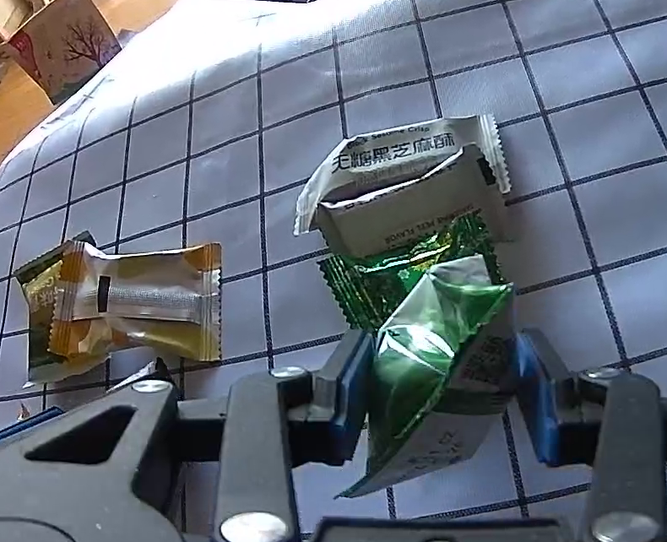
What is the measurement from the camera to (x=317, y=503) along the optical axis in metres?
0.190

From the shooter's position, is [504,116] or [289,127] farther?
[289,127]

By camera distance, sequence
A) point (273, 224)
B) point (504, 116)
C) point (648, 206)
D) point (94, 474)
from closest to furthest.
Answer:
point (94, 474)
point (648, 206)
point (504, 116)
point (273, 224)

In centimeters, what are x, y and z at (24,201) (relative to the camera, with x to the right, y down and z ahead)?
(-18.7, -3.6, 34.6)

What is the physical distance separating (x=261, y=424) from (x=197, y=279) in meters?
0.185

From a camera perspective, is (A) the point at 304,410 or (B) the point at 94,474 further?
(A) the point at 304,410

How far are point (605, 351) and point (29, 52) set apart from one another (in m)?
0.801

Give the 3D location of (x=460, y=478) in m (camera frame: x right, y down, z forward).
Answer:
(0.037, 0.065, 0.186)

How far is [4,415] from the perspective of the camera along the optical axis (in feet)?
0.915

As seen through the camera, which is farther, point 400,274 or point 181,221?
point 181,221

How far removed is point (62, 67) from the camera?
2.417ft

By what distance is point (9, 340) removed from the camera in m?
0.299

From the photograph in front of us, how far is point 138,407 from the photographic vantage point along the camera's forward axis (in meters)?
0.088

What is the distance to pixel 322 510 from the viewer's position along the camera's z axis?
19.0cm

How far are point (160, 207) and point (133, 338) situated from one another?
75mm

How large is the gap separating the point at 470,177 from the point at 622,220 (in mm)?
55

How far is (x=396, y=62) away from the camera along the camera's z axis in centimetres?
26.9

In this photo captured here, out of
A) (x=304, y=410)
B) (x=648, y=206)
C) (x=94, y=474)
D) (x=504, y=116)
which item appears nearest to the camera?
(x=94, y=474)

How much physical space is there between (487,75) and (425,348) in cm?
16.2

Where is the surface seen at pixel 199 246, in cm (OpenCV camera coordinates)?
(-5.8, -1.0, 26.8)

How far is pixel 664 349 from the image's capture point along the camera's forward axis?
17.6 centimetres

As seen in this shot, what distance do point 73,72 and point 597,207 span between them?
72.0 centimetres

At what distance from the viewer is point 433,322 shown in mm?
133
